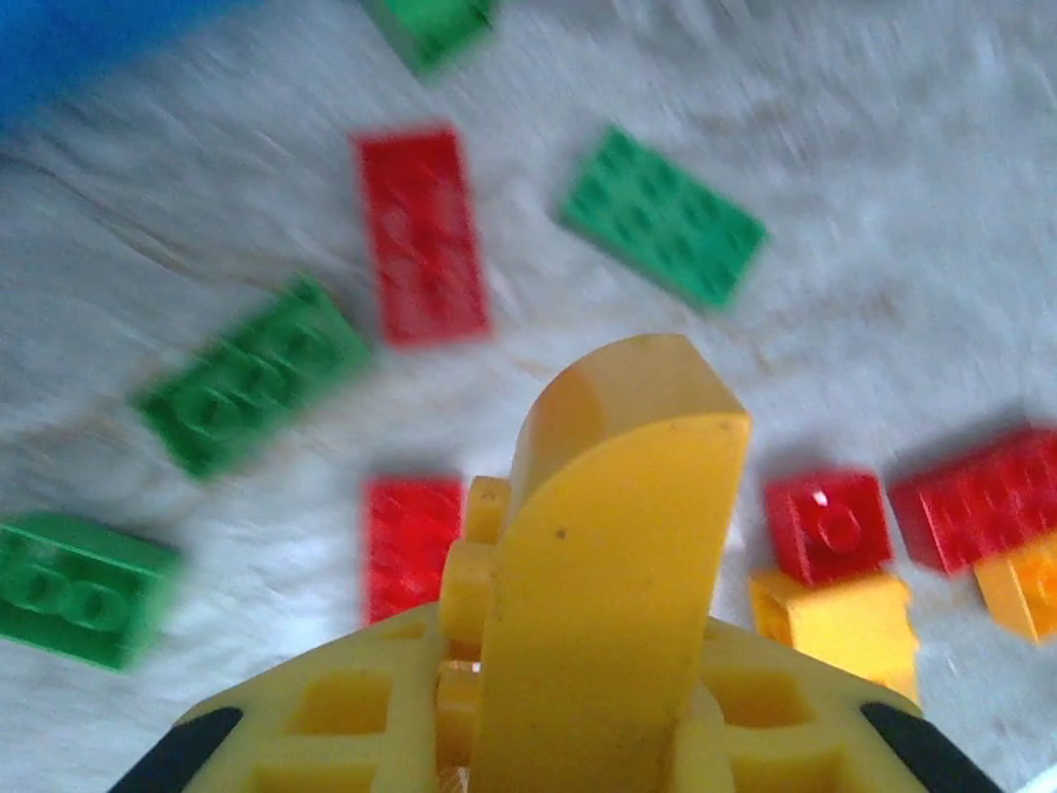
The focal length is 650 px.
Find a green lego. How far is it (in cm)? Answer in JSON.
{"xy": [633, 202], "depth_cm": 20.4}
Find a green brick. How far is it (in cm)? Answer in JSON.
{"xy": [86, 590], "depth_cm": 18.9}
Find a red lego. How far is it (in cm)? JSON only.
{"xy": [420, 213], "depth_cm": 19.4}
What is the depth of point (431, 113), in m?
0.215
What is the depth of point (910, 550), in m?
0.233
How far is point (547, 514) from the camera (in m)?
0.054
